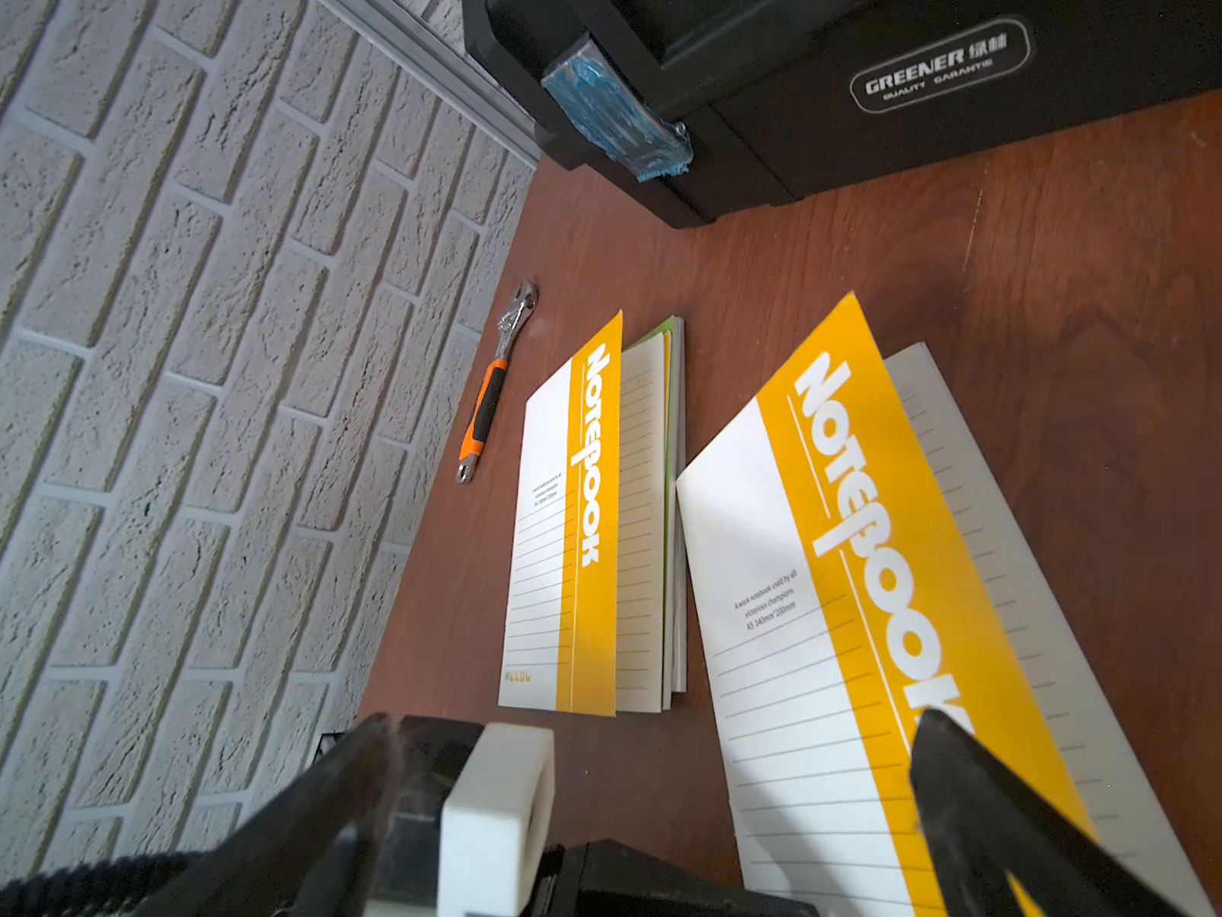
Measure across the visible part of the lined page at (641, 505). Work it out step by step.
Physical span ≈ 19.9 cm
Edges: (639, 711), (643, 341)
Apparent span = sqrt((643 - 639)^2 + (711 - 341)^2) = 370 px
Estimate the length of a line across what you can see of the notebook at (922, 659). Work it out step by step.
Physical span ≈ 14.2 cm
Edges: (724, 761), (1050, 594)
Apparent span = sqrt((1050 - 724)^2 + (761 - 594)^2) = 366 px
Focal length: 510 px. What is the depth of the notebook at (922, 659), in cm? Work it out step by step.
Depth = focal length * physical span / apparent span = 510 * 14.2 / 366 = 19.8 cm
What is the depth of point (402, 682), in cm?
48.7
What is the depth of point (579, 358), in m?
0.334
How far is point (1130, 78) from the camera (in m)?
0.172
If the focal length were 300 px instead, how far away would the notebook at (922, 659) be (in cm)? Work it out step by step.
Depth = focal length * physical span / apparent span = 300 * 14.2 / 366 = 11.6 cm
